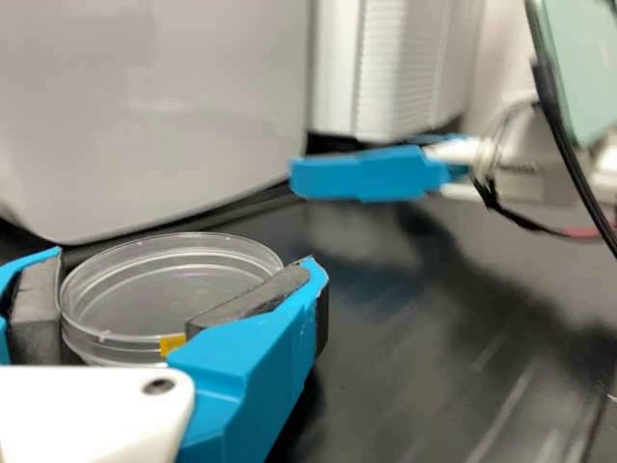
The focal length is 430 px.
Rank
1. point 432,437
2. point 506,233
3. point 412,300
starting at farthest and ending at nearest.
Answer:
1. point 506,233
2. point 412,300
3. point 432,437

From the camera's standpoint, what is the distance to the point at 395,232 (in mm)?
315

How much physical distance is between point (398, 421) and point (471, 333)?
73 mm

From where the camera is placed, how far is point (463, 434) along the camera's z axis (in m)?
0.155

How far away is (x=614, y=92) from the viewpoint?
0.219 metres

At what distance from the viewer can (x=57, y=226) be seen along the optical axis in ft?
0.883

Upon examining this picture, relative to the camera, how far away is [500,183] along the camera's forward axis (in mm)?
267

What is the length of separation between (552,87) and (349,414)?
0.496ft

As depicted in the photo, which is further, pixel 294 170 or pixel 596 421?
pixel 294 170

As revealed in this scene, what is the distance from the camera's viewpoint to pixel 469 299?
23.8 cm

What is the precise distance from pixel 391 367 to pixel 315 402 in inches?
1.55

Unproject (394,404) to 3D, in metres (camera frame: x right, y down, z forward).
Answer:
(0.034, 0.067, 0.166)

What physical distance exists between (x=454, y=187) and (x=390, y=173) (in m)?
0.042

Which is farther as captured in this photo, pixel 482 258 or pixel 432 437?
pixel 482 258

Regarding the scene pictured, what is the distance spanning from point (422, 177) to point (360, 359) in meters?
0.146

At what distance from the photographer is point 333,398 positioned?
6.55 inches

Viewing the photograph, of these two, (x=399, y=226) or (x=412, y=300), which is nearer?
(x=412, y=300)

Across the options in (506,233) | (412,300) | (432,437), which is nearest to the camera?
(432,437)

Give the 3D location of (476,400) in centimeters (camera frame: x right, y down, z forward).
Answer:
(6.7, 6.8, 17.1)

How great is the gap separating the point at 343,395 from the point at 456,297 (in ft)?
0.336

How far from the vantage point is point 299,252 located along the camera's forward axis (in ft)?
0.924

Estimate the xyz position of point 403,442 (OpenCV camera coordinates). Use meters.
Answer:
(0.034, 0.073, 0.150)

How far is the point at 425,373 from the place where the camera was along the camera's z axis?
183 millimetres
